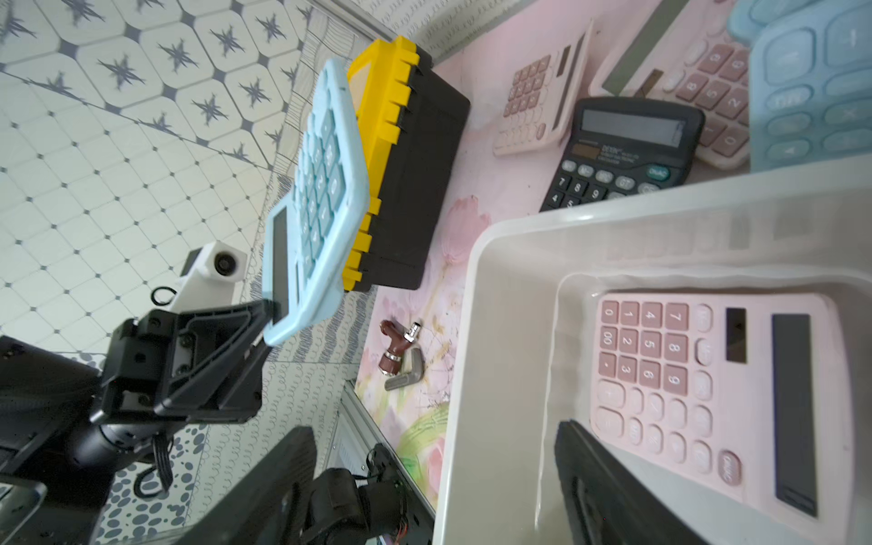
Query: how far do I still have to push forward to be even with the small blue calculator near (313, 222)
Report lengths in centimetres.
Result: 11 cm.
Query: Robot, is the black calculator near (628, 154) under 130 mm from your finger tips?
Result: Nope.
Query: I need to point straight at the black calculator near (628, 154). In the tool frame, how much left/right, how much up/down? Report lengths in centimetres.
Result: 18 cm to the right; 5 cm up.
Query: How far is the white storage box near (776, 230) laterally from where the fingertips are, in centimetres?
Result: 16 cm to the right.
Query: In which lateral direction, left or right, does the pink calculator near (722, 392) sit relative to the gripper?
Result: Right.
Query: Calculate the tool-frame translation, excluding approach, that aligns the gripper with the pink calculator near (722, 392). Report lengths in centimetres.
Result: 19 cm to the right; 7 cm down.
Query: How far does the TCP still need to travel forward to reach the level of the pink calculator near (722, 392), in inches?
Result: 3 in.
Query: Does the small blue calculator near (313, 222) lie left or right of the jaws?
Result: Left.
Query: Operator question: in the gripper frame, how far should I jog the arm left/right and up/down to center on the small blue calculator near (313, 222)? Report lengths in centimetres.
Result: 7 cm to the left; 3 cm up.
